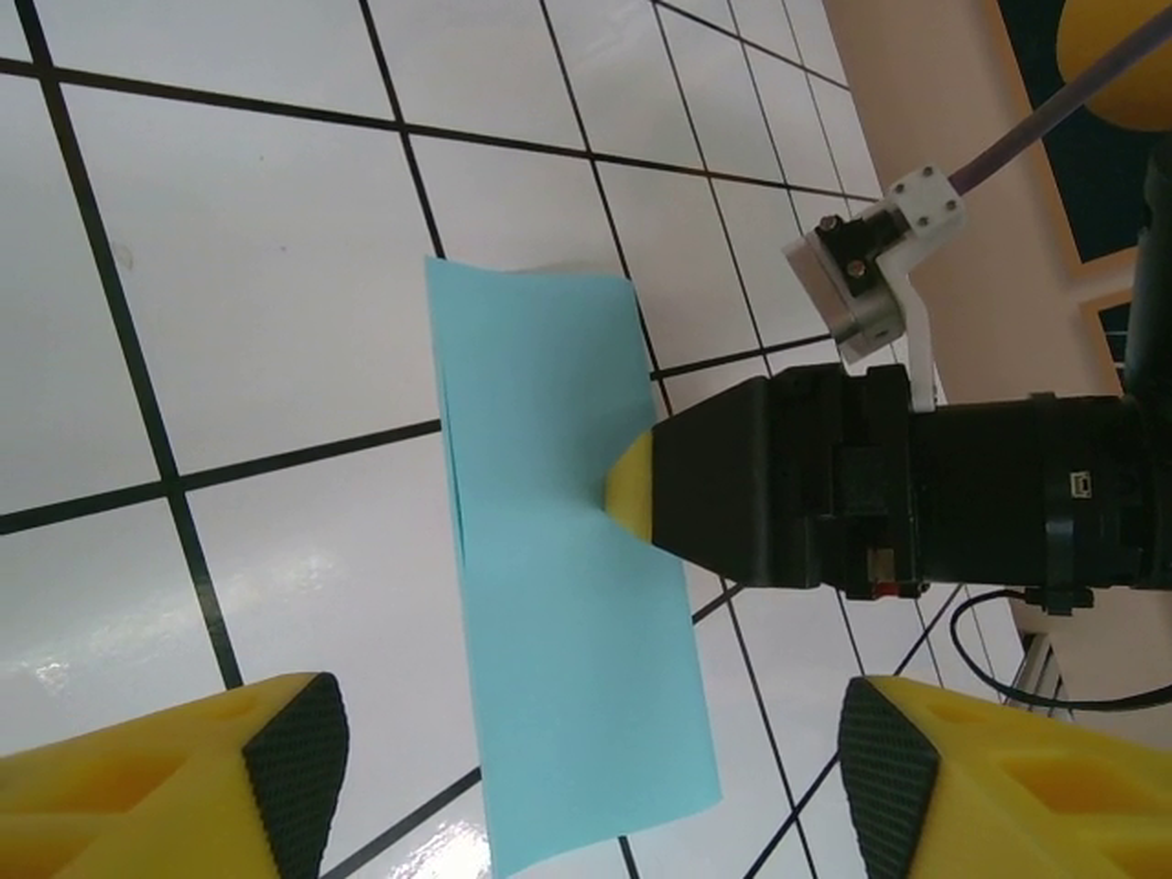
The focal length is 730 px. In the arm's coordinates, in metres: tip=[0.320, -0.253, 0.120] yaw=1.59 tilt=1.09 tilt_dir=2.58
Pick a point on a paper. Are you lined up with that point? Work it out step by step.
Paper: pixel (588, 691)
Going straight down, the gripper lands at: (242, 713)
Error right in the picture ≈ 0.114 m
Error up in the picture ≈ 0.009 m
Picture right, in the arm's axes = (cos(yaw), sin(yaw)) = (cos(1.59), sin(1.59)) = (-0.019, 1.000)
Picture up, in the arm's axes = (-sin(yaw), cos(yaw)) = (-1.000, -0.019)
Move = error right · picture right + error up · picture up = 0.114 · (-0.019, 1.000) + 0.009 · (-1.000, -0.019) = (-0.011, 0.114) m
Goal = tip + move = (0.320, -0.253) + (-0.011, 0.114) = (0.309, -0.139) m
Length of the move = √((-0.011)² + 0.114²) = 0.115 m
Lined up (within 0.02 m)? 0.115 ≥ 0.02, so no
